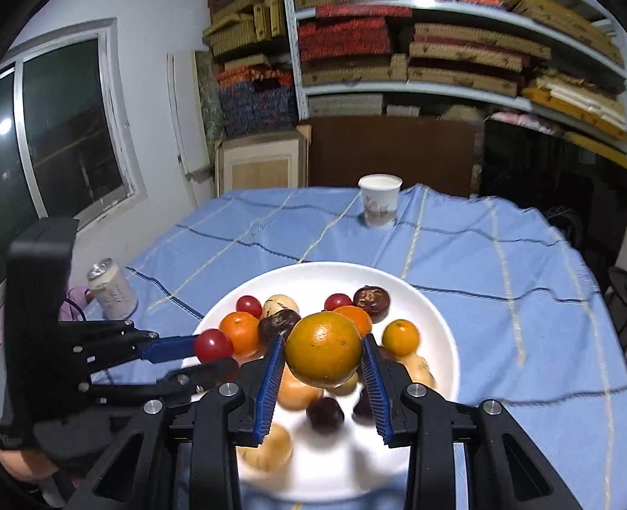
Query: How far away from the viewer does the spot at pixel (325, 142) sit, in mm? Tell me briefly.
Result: The z-distance from the camera to the spot at pixel (325, 142) is 1272mm.
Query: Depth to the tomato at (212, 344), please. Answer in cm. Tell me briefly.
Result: From the viewpoint of this photo, the tomato at (212, 344) is 16.5cm away.
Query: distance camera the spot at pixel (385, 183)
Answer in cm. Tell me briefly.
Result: Looking through the camera, the spot at pixel (385, 183) is about 42.6cm away.
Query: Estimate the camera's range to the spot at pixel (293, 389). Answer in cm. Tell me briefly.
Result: Seen from the camera, the spot at pixel (293, 389) lies at a depth of 19.0cm.
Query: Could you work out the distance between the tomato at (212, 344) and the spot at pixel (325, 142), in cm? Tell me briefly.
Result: Measured point to point, the tomato at (212, 344) and the spot at pixel (325, 142) are 129.2cm apart.
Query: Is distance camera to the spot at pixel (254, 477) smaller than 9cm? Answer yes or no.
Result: No
